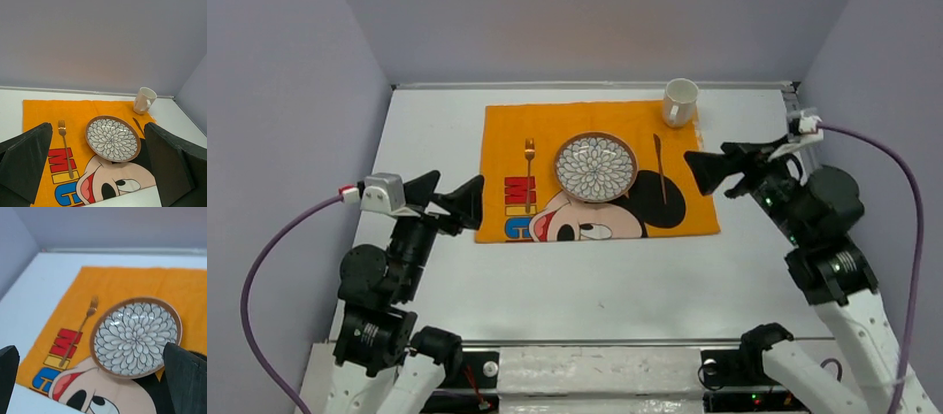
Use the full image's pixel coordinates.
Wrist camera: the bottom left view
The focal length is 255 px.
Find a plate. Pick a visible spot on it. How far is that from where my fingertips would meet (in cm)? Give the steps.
Where the fingertips would meet: pixel (90, 349), depth ≈ 14.9 cm
Plate: pixel (135, 337), depth ≈ 57.0 cm
Ahead = object depth - fingertip depth = 57.0 - 14.9 = 42.1 cm
Right of the fingertips ≈ 8.6 cm
Down from the fingertips ≈ 2.8 cm
Distance = sqrt(ahead^2 + right^2 + down^2) = sqrt(42.1^2 + 8.6^2 + 2.8^2) = 43.1 cm
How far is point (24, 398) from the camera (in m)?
0.59
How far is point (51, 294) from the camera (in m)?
0.81
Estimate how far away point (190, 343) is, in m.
0.51
